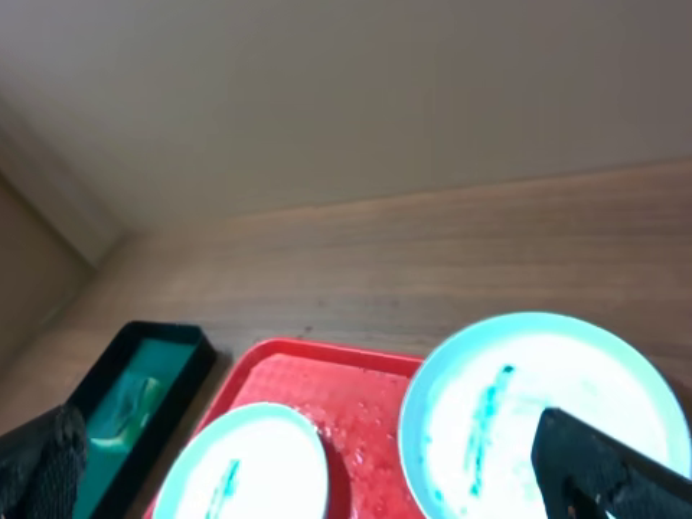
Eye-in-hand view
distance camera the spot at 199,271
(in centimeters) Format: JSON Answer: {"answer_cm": 75.4}
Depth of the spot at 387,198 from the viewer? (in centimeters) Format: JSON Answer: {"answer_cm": 66.9}
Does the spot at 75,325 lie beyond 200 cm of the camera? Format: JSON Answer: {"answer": false}
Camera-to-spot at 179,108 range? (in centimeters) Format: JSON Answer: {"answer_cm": 68.2}
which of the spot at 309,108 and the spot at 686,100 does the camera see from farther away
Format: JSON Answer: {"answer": "spot at 309,108"}
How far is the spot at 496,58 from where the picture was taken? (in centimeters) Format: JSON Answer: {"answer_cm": 47.3}
